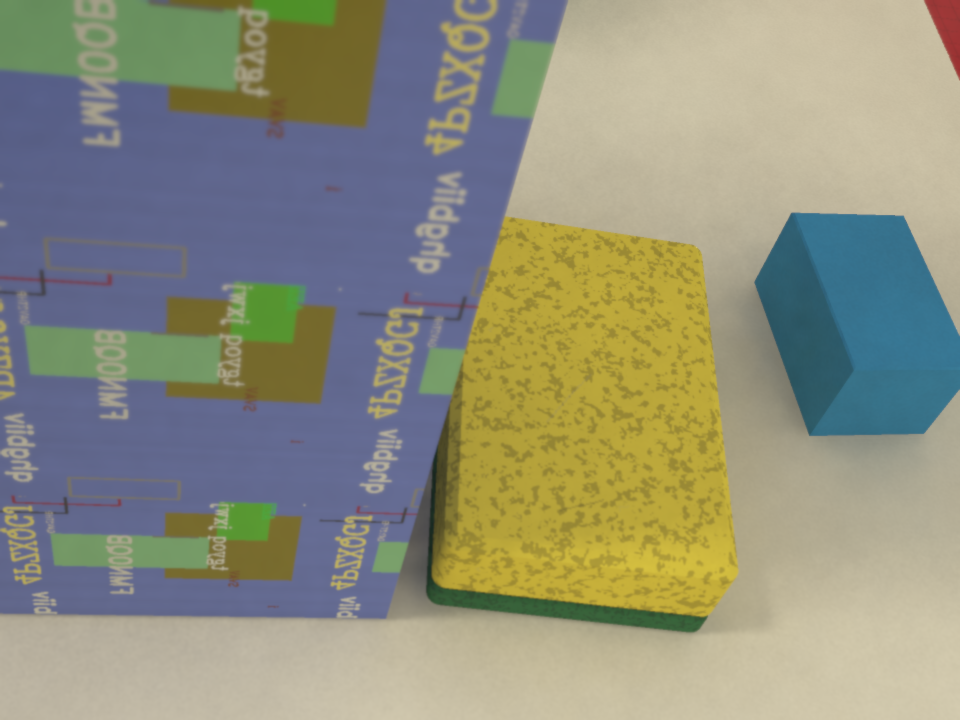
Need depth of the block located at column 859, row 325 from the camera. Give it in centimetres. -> 28 centimeters
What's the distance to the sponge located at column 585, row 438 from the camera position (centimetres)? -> 25 centimeters
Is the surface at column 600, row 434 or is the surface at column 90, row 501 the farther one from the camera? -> The surface at column 600, row 434
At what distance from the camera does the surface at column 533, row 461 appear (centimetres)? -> 25 centimeters
